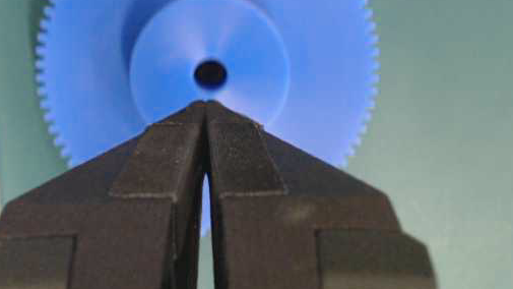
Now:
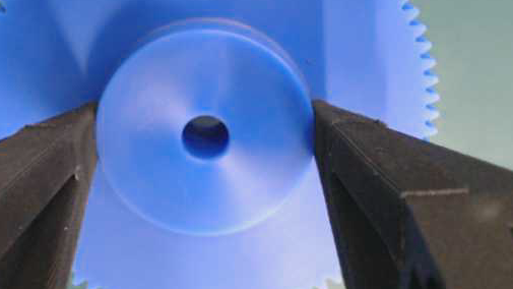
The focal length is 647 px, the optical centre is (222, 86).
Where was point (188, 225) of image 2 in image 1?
hidden
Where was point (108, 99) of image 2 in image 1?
[140, 34]
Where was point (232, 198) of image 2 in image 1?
hidden
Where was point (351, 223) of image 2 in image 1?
on the gripper
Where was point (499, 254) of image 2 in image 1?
on the gripper
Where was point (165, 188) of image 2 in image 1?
hidden
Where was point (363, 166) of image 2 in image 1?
on the gripper
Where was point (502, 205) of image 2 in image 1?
on the gripper
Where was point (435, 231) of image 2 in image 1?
on the gripper
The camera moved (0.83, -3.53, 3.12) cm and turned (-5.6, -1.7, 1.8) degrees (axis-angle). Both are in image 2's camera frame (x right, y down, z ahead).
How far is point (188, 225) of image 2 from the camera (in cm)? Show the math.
Same point in image 1: hidden, so can't triangulate
Depth ≈ 16.3 cm
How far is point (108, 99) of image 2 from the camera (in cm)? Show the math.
Same point in image 1: (140, 34)
Lens distortion: small
Without the rotation = (140, 34) rotated by (5.6, 1.7, -1.8) degrees = (156, -28)
Disparity in y = -28 - 99 = -127 px
Pixels from centre = -28 - 86 = -114 px
Depth = (focal length × move down - pixels from centre × move ahead) / disparity = (647 × (-3.53) - (-114) × 3.12) / (-127) = (-2283.91 - (-355.68)) / (-127) = -1928.23 / (-127) = 15.2 cm
